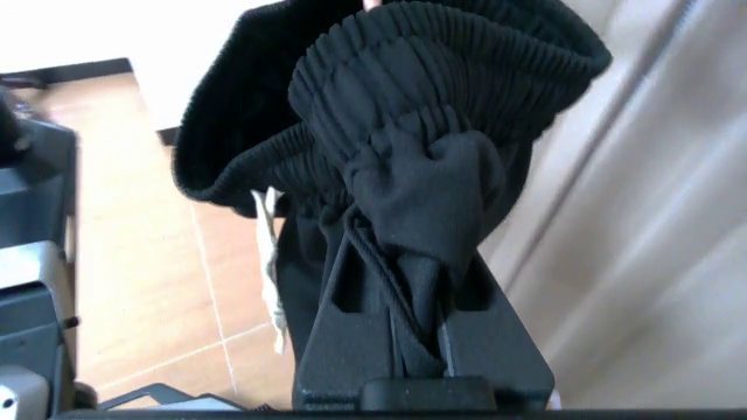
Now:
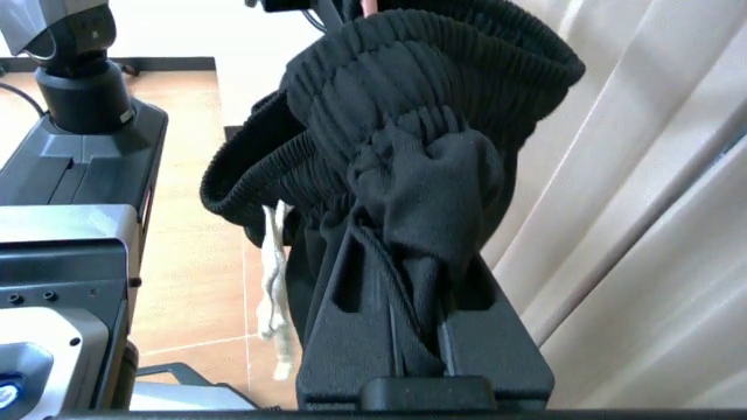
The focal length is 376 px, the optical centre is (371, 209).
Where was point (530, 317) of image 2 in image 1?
[494, 268]
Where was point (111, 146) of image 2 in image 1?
[13, 179]
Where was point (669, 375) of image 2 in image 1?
[621, 297]
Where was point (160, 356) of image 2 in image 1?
[133, 381]
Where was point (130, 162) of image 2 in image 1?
[39, 194]
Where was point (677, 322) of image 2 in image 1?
[622, 249]
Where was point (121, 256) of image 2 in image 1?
[47, 299]
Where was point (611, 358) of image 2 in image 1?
[570, 292]
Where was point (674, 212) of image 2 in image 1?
[605, 148]
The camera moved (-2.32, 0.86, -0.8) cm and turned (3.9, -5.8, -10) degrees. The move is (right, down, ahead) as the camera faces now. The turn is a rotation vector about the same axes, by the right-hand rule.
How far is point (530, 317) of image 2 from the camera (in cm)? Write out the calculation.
Match in image 1: (494, 268)
Lens distortion: small
Corrected for the turn = (494, 268) rotated by (-3.9, 5.8, 10) degrees = (525, 322)
Shift in x = 525 - 530 = -5 px, too small to triangulate
Depth by eye ≈ 104.7 cm
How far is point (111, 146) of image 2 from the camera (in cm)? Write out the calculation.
Match in image 1: (13, 179)
Lens distortion: too large to triangulate
Depth by eye ≈ 43.7 cm
